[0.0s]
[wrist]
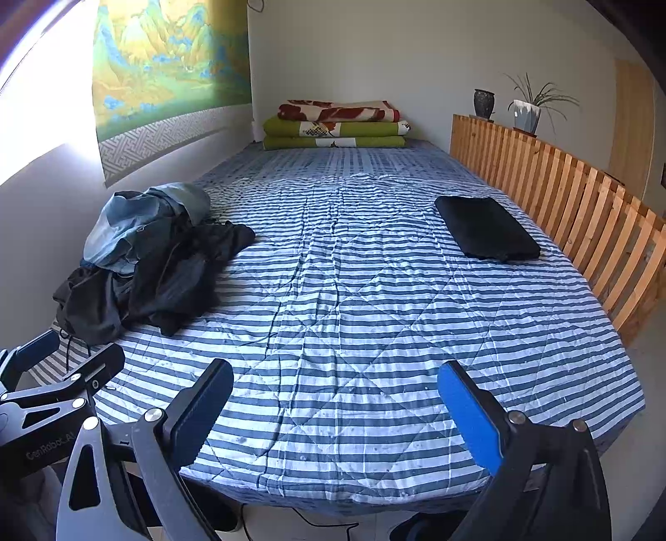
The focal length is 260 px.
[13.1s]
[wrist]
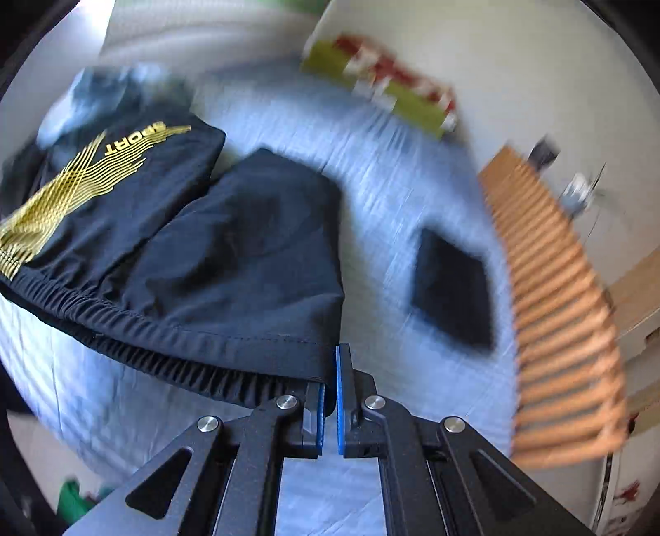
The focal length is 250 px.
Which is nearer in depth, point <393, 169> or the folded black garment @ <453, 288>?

The folded black garment @ <453, 288>

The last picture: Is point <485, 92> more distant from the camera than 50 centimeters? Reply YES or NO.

YES

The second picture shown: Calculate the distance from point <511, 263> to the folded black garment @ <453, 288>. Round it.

Around 47 centimeters

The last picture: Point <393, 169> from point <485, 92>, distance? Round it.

Around 135 centimeters

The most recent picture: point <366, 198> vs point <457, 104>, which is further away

Point <457, 104>

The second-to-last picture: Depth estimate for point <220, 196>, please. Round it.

Around 83 centimeters

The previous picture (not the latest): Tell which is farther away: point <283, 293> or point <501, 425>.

Point <283, 293>

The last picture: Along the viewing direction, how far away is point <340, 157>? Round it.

Around 60 centimeters

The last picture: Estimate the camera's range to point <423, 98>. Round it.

Around 104 centimeters

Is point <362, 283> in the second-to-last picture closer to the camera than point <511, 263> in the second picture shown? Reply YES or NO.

YES

